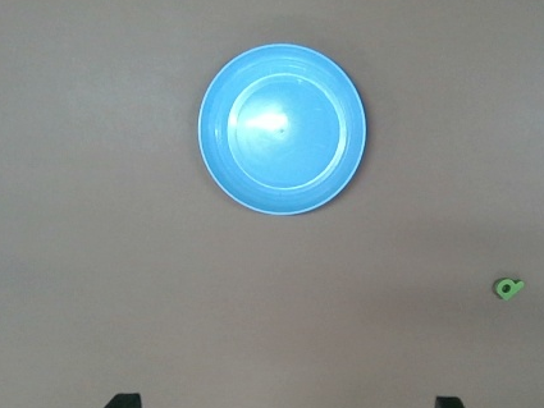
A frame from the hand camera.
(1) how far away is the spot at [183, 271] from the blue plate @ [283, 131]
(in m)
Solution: 0.222 meters
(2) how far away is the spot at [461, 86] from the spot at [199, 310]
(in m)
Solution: 0.434 meters
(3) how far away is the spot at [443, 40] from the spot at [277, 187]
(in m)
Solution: 0.266 meters
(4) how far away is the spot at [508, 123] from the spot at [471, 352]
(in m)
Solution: 0.295 meters
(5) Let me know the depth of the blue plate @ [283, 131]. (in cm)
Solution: 61.3 centimeters
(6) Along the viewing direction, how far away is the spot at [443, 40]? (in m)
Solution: 0.587 meters
